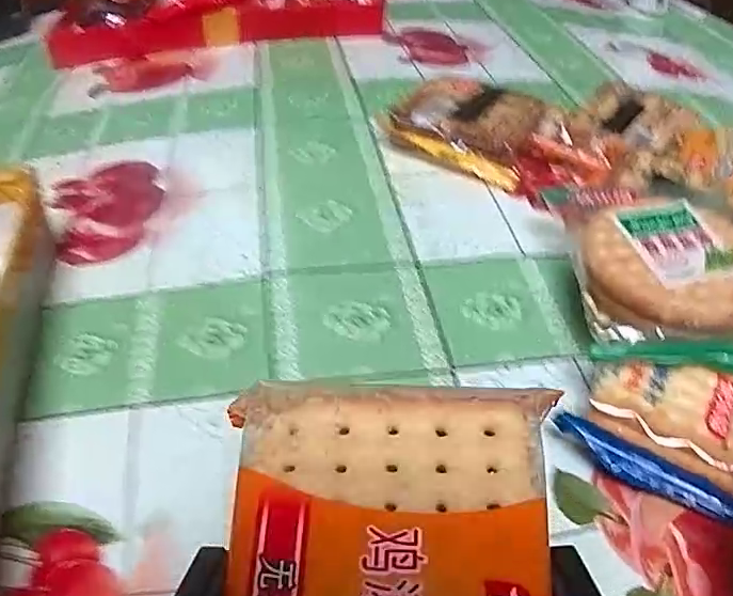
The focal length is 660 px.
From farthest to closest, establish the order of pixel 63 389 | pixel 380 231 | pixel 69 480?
pixel 380 231, pixel 63 389, pixel 69 480

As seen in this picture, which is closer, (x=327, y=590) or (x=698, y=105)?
(x=327, y=590)

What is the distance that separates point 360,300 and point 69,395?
0.371ft

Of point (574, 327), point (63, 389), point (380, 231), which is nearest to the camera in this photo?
point (63, 389)

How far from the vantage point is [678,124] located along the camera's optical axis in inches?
14.02

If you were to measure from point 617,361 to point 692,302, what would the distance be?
0.034 meters

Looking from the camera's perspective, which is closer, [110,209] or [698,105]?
[110,209]

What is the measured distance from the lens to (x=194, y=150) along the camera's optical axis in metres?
0.342

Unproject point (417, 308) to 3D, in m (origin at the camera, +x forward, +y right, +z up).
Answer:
(0.247, 0.019, -0.004)

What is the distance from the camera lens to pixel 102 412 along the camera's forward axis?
0.676 feet

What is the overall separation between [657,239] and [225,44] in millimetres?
367

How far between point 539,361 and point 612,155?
14.2 cm

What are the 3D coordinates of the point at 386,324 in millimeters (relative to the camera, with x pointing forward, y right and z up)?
(241, 7, -10)

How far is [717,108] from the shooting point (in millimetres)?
435

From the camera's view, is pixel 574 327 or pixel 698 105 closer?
pixel 574 327

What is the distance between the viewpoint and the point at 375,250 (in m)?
0.275

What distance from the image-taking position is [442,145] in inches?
12.60

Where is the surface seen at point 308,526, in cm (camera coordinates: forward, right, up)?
(10.8, -1.0, -3.9)

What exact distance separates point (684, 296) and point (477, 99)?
0.614 ft

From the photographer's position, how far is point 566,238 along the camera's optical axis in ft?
0.941

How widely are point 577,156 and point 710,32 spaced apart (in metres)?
0.429

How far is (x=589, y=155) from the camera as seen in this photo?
319 mm

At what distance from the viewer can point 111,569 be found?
0.537 ft
